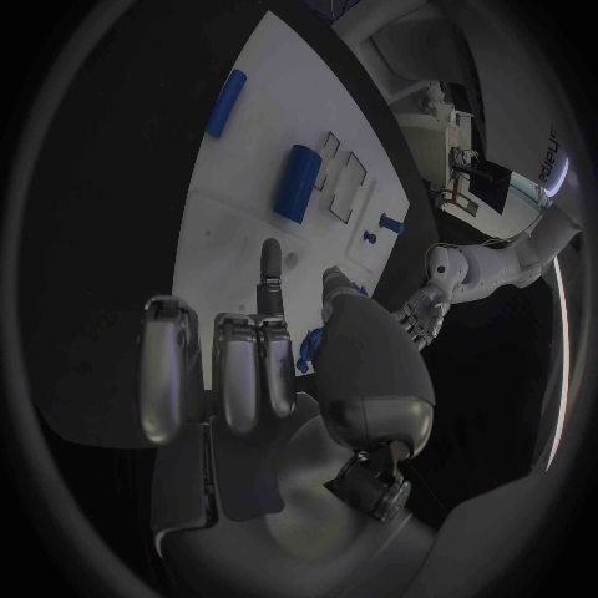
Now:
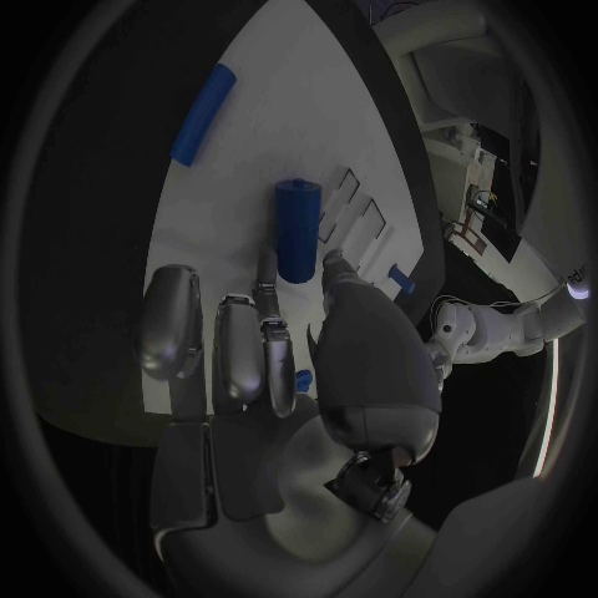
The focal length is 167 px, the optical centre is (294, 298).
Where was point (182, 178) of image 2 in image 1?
[212, 147]
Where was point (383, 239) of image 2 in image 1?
[369, 189]
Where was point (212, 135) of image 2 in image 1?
[232, 117]
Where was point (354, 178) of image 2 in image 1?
[335, 138]
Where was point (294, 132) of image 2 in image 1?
[288, 112]
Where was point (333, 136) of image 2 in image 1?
[315, 111]
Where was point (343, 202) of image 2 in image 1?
[330, 157]
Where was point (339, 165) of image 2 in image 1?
[323, 130]
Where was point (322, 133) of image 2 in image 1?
[307, 111]
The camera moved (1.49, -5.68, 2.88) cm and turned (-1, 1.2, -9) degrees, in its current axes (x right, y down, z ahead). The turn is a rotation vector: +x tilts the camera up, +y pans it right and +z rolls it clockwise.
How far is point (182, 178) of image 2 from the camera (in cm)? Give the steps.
Match in image 1: (212, 147)
Lens distortion: too large to triangulate
Depth ~ 8.3 cm
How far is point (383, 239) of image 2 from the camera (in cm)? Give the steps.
Match in image 1: (369, 189)
Lens distortion: too large to triangulate
Depth ~ 19.6 cm
